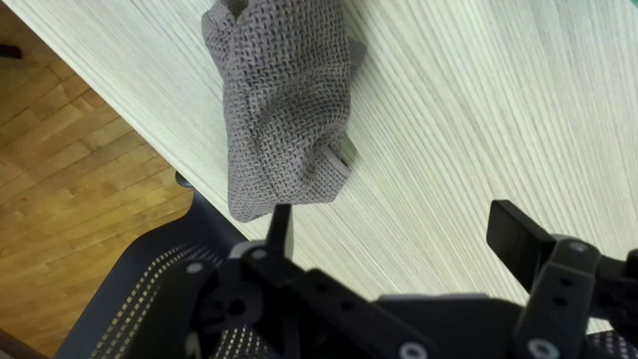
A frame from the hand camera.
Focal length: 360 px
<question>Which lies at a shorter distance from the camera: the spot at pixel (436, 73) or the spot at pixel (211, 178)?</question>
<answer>spot at pixel (436, 73)</answer>
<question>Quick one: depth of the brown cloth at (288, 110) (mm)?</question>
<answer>243</answer>
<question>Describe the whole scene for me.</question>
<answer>A bunched-up, coarse-woven grey-brown cloth lies on a pale table with a streaky wood-grain surface. Black gripper fingers come in from the bottom edge, open and not holding anything. Off the table's edge on the left there's a wooden plank floor and a black perforated surface that looks like part of a chair.</answer>
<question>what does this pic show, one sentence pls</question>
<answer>A wrist-camera view of an open black gripper over a light wood-grain table with a crumpled grey-brown woven cloth on it.</answer>
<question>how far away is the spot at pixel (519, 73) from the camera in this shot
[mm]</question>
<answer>276</answer>
